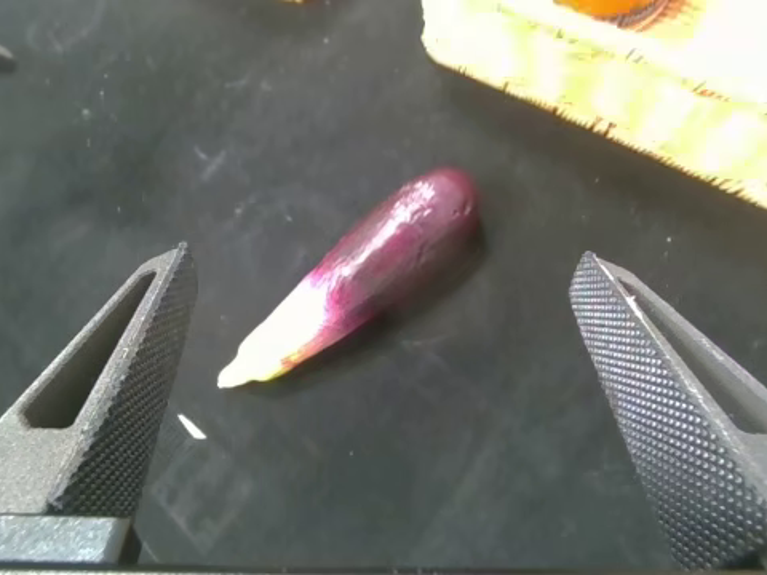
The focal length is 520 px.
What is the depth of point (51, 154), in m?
0.389
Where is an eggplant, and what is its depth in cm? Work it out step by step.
Location: (365, 273)
Edges: (239, 385), (474, 184)
Apparent size = √((474 - 239)² + (385 - 184)²) = 309 px
Actual size ≈ 16.4 cm
Distance = focal length · actual size / apparent size = 520 · 16.4 / 309 = 27.6 cm
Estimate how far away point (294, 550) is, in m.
0.258
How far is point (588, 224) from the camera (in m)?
0.268
